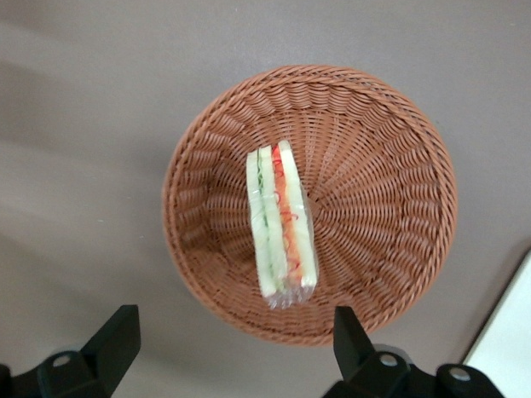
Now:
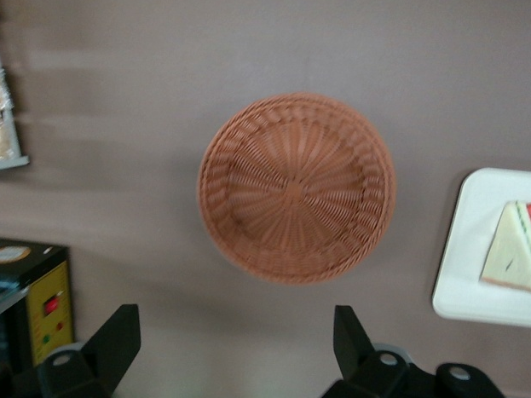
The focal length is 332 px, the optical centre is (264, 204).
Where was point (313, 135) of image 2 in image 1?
[349, 141]
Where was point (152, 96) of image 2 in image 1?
[132, 27]
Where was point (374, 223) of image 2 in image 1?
[406, 284]
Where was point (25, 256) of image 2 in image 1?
out of view
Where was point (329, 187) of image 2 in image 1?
[353, 217]
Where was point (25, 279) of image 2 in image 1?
out of view
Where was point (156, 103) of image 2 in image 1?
[134, 38]
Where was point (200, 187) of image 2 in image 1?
[171, 176]
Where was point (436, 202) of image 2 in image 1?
[487, 270]
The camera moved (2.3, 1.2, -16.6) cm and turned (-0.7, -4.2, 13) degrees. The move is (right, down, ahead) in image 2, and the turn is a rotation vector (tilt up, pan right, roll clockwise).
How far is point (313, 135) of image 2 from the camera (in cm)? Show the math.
Match in image 1: (349, 141)
Lens distortion: small
Corrected for the turn = (349, 141) rotated by (0.7, 4.2, -13) degrees = (358, 115)
Disparity in x = 358 - 313 = 45 px
Pixels from centre = 358 - 264 = 94 px
Depth = (focal length * move right - pixels from centre * move ahead) / disparity = (332 * 2.3 - 94 * (-16.6)) / 45 = (763.6 - (-1560.4)) / 45 = 2324 / 45 = 51.6 cm
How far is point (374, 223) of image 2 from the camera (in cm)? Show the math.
Match in image 1: (406, 284)
Lens distortion: small
Corrected for the turn = (406, 284) rotated by (0.7, 4.2, -13) degrees = (450, 245)
Disparity in x = 450 - 374 = 76 px
Pixels from centre = 450 - 264 = 186 px
Depth = (focal length * move right - pixels from centre * move ahead) / disparity = (332 * 2.3 - 186 * (-16.6)) / 76 = (763.6 - (-3087.6)) / 76 = 3851.2 / 76 = 50.7 cm
